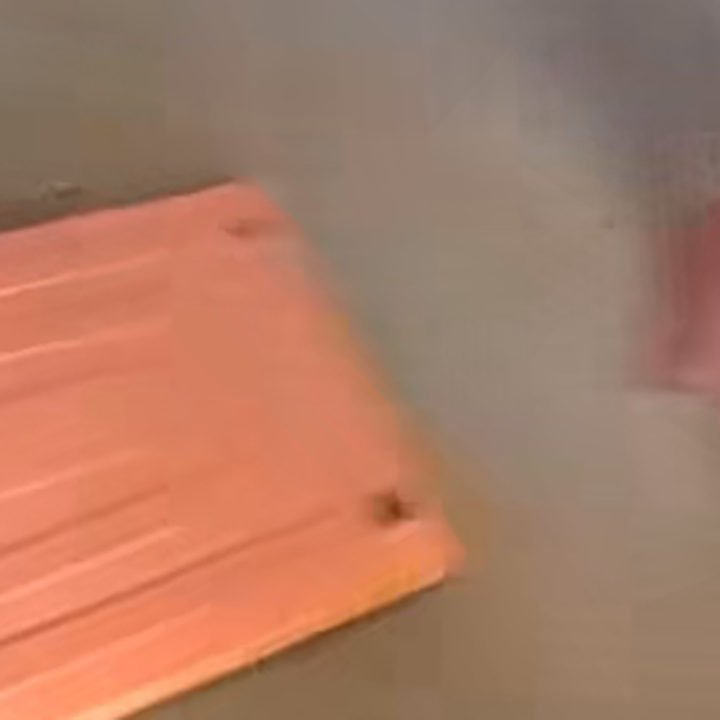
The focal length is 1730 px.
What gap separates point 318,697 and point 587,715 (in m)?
0.122

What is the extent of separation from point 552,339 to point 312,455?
13.3 cm

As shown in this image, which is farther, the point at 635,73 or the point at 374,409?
the point at 635,73

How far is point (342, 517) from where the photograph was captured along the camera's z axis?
80.5 centimetres

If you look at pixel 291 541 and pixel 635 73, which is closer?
pixel 291 541

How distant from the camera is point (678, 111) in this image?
1095mm

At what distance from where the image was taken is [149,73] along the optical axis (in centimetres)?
105.0

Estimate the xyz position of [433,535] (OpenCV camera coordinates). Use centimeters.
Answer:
(3.3, 8.0, 81.3)

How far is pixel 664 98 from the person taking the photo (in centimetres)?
109.5

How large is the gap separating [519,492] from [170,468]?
6.43 inches

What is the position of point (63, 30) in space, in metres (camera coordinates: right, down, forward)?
(-0.180, -0.199, 1.030)

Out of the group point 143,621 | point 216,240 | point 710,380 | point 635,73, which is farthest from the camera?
point 635,73

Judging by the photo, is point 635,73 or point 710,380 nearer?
point 710,380

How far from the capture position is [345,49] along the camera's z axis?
1064mm

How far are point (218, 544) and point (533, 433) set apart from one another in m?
0.158

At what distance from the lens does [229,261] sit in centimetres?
86.4

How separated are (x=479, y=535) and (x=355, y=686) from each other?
3.49 inches

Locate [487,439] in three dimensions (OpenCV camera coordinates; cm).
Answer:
(5.9, 3.7, 83.0)

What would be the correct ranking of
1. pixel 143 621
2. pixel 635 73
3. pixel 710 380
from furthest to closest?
pixel 635 73, pixel 143 621, pixel 710 380

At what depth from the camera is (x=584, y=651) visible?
0.821 metres

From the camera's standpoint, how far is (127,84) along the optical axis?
1.052m

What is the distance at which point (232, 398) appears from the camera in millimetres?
819
